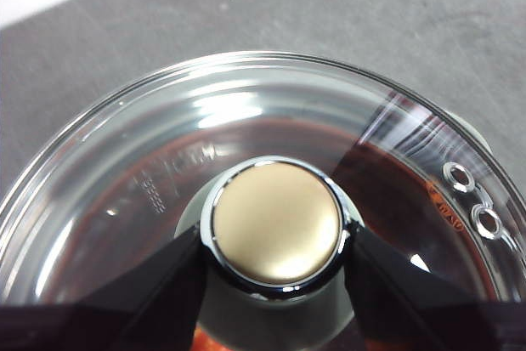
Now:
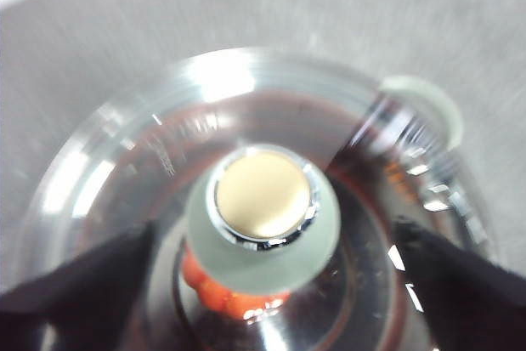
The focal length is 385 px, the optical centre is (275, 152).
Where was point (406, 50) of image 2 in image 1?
[415, 78]
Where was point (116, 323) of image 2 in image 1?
on the gripper
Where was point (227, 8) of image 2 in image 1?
[224, 36]
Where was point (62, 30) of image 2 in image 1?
[46, 59]
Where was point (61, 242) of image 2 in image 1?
hidden
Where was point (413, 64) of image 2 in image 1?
[424, 92]
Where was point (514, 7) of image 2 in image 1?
[523, 34]
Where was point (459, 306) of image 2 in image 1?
on the gripper
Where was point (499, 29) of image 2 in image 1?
[510, 56]
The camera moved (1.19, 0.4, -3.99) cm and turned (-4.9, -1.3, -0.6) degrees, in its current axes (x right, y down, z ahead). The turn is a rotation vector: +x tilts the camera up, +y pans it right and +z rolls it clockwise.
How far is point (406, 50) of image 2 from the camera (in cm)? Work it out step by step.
In image 1: (415, 78)
Lens distortion: small
With the camera's turn undone = (415, 78) rotated by (4.9, 1.3, 0.6) degrees = (429, 44)
Shift in x = 429 - 406 = 23 px
Pixels from centre = 429 - 275 = 154 px
Depth = (focal length * move right - pixels from centre * move ahead) / shift = (385 * 1.19 - 154 * (-3.99)) / 23 = (458.15 - (-614.46)) / 23 = 1072.61 / 23 = 46.6 cm
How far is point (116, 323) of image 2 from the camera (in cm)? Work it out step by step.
In image 1: it moves with the camera, so can't triangulate
Depth ≈ 10.4 cm
